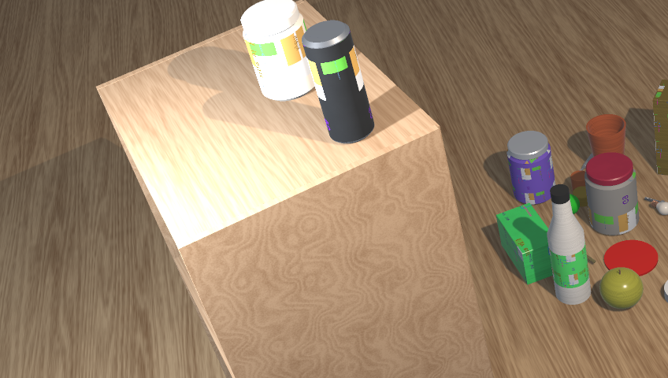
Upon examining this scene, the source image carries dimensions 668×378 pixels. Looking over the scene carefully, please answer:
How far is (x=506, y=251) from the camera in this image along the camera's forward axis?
74.86 inches

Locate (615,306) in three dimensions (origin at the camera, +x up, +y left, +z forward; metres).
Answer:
(-0.196, -0.468, 1.716)

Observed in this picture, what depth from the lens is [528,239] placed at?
5.944 ft

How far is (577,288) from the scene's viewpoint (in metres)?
1.746

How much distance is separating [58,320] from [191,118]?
3.045 feet

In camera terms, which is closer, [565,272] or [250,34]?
[250,34]

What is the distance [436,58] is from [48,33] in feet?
4.262

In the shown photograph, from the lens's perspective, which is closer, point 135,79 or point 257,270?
point 257,270

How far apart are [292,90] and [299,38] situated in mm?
65

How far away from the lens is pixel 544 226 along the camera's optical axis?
1827 mm

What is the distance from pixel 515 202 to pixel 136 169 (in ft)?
2.711

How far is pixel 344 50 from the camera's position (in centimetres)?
109.4

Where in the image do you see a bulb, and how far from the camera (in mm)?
(661,207), 1875 mm

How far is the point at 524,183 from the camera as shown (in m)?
1.962

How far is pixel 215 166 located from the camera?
1.193 meters

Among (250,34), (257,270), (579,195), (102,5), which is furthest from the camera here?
(102,5)

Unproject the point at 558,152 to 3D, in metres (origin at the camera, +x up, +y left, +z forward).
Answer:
(0.075, -0.458, 2.103)

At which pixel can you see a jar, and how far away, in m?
(611, 194), 1.811 m

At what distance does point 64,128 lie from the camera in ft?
8.732
